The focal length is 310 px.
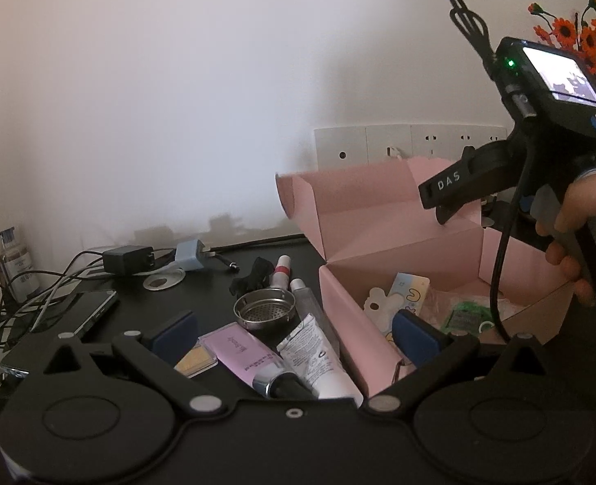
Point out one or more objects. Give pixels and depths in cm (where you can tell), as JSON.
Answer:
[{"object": "pink box", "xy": [396, 236]}, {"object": "white tube", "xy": [319, 360], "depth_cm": 18.0}, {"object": "red-banded tube", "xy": [281, 273], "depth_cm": 31.3}, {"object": "lilac tube", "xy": [249, 355], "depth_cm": 20.1}, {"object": "small metal strainer", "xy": [264, 308], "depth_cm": 26.9}, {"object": "green packet", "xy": [465, 317]}]

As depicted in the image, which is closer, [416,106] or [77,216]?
[77,216]

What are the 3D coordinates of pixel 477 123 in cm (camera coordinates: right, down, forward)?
(35.1, -23.2, 49.2)

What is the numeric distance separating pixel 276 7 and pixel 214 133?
23.2 centimetres

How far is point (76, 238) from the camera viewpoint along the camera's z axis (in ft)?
1.390

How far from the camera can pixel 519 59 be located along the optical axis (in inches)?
4.80

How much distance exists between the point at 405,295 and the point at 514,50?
198mm

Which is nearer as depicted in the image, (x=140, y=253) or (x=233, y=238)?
(x=140, y=253)

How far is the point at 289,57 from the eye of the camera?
40.8cm

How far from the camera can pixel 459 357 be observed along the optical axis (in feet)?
0.248

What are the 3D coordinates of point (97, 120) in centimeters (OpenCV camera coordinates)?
(-31.5, -19.3, 37.8)

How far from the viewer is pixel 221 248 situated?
0.433 meters

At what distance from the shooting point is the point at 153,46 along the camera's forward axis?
361 millimetres

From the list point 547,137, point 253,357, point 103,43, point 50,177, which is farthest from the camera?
point 50,177

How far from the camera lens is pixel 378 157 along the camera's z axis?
47.4 centimetres

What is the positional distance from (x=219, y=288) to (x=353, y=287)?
15.8 cm

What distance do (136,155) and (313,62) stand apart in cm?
30.9

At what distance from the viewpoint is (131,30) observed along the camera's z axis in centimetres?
34.2
